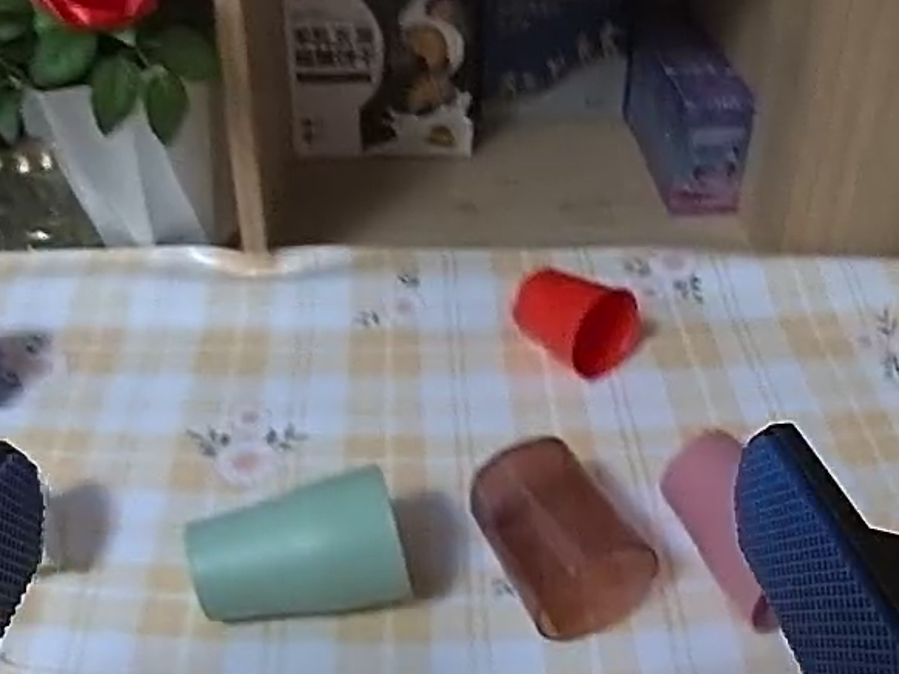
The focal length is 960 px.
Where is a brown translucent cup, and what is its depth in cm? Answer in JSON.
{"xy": [570, 552], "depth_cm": 42.8}
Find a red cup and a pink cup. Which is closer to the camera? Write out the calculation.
Red cup: pixel (580, 322), depth: about 59.8 cm
Pink cup: pixel (700, 483), depth: about 48.4 cm
Depths: 48.4 < 59.8
Closer: pink cup
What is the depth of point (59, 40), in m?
0.592
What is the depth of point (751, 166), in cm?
79.1
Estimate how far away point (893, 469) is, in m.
0.537
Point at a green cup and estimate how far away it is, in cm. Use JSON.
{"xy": [314, 552], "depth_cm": 44.6}
